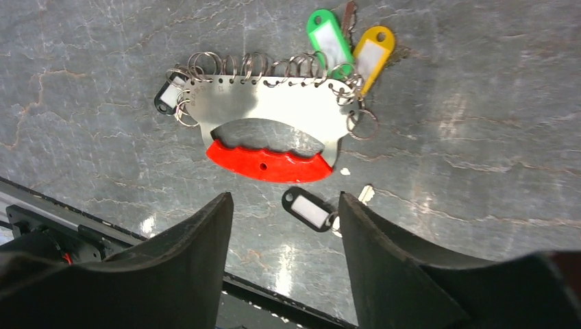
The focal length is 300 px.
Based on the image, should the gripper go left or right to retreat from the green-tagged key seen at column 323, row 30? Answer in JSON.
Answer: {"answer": "left"}
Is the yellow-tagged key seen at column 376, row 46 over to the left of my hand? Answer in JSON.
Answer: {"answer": false}
